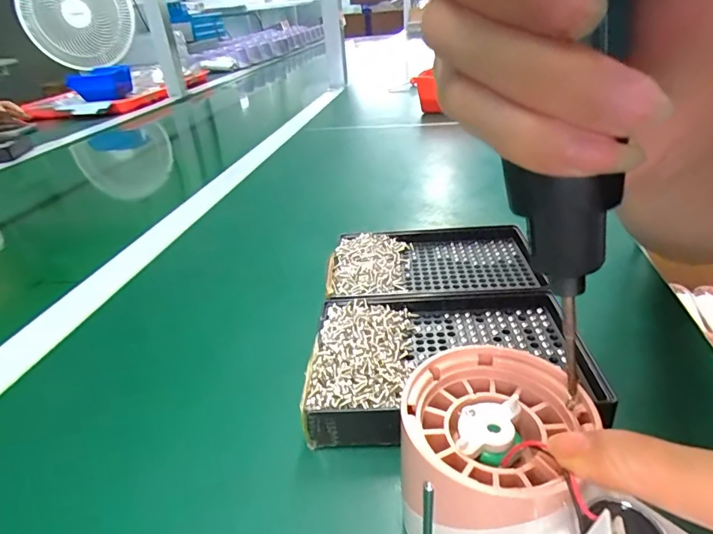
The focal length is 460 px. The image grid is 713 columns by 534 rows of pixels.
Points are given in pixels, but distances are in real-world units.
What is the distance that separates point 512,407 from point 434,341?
8.9cm

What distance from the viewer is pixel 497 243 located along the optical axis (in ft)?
1.111

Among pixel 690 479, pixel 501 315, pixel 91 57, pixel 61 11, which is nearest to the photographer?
pixel 690 479

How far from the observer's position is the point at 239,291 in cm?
46.8

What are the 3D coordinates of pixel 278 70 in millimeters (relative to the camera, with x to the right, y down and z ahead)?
(-308, -773, 1797)

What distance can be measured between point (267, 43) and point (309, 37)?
53.3cm

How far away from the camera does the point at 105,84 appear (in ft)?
3.469

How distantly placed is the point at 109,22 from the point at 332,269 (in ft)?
5.015

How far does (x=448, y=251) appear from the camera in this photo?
13.09 inches

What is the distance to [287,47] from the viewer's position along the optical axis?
6.440ft

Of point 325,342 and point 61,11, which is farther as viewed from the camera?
point 61,11

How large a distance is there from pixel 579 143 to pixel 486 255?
0.228m

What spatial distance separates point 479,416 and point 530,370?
0.027 m

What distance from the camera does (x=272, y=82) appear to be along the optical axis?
5.698 ft

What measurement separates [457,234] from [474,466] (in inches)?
8.88

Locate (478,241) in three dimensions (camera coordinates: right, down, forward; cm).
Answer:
(9.1, -1.9, 34.3)

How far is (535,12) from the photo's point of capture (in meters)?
0.093

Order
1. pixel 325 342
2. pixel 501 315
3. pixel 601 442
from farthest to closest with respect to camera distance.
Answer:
pixel 501 315 → pixel 325 342 → pixel 601 442

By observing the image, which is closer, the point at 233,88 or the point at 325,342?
the point at 325,342

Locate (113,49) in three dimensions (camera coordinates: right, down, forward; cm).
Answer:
(-83.1, -74.4, 156.8)

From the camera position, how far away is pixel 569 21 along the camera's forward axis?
0.093 metres

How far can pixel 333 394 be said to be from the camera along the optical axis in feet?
0.694
